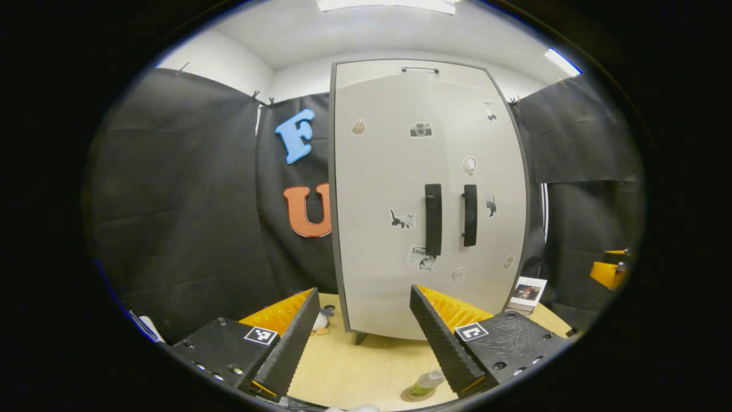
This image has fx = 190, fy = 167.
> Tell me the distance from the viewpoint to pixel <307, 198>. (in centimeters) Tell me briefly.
It's 95.5 cm away.
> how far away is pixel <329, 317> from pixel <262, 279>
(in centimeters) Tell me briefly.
approx 50.4 cm
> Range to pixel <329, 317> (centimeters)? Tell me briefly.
Close to 64.3 cm.
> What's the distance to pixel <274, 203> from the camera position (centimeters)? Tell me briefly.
94.9 cm or so.
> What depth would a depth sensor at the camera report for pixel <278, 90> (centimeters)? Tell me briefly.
Looks like 91.3 cm.
